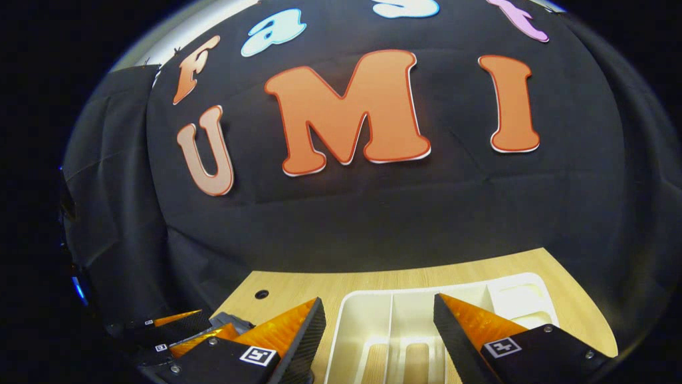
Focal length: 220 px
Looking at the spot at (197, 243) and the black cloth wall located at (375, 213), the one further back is the spot at (197, 243).
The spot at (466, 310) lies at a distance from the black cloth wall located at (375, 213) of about 17.0 inches.
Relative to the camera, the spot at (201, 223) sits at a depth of 26.0 inches.
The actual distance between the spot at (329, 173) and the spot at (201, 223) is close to 20.4 inches.
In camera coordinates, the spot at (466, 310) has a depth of 3.7 inches.
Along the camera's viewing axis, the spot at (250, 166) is 22.1 inches out.
